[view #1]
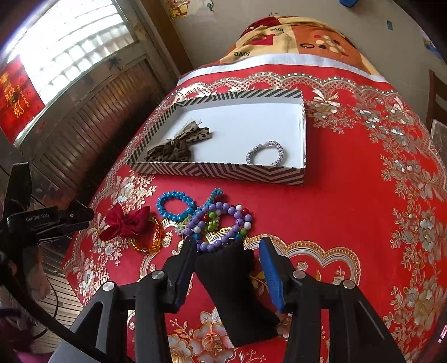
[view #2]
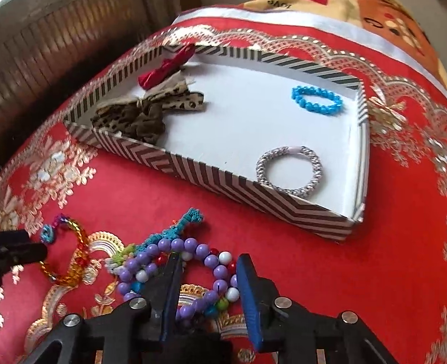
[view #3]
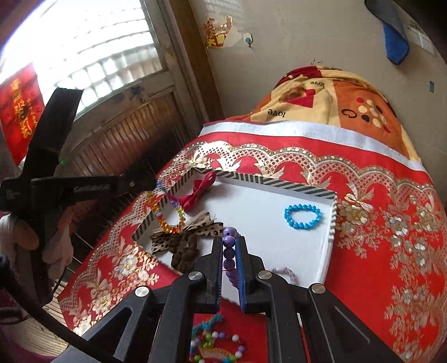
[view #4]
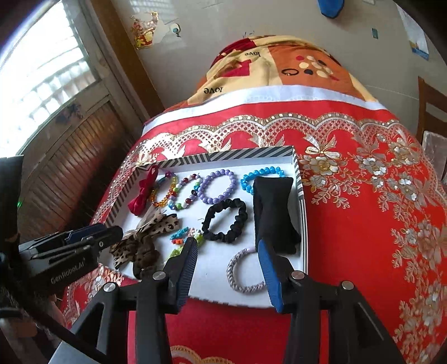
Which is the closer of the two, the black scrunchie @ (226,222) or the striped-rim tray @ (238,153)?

black scrunchie

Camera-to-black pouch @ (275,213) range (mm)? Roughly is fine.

186

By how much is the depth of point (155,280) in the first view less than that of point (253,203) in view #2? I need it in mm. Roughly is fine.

94

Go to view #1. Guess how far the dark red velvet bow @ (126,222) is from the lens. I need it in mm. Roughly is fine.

246

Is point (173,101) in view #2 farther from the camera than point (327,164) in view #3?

No.

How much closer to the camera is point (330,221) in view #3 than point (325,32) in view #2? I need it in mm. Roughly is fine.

71

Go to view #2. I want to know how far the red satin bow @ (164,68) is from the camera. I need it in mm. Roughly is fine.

294

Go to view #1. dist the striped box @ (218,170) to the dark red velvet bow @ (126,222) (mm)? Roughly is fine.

171

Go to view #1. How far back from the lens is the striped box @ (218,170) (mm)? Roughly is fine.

238

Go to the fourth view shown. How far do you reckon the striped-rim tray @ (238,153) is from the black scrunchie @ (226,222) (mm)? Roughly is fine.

119

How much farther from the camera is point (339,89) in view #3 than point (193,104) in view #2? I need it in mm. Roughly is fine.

154

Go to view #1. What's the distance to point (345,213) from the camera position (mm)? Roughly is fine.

174

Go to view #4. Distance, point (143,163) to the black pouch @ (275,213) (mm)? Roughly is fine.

375

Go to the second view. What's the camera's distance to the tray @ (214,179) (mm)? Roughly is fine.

162

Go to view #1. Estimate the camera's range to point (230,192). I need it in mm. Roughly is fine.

241

